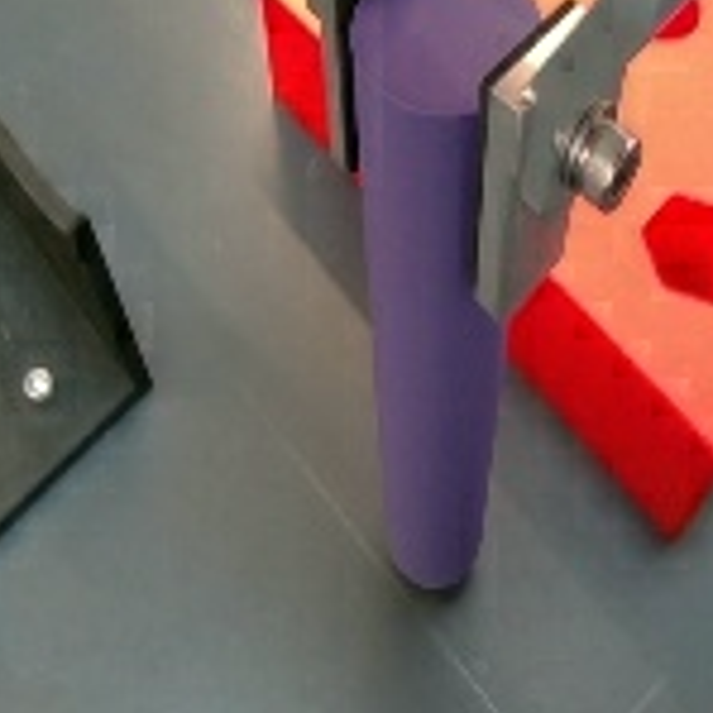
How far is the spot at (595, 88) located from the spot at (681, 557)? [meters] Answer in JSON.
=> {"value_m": 0.177}
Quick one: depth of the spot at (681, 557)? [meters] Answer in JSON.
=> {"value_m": 0.251}
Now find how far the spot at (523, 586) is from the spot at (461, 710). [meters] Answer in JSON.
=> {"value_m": 0.038}
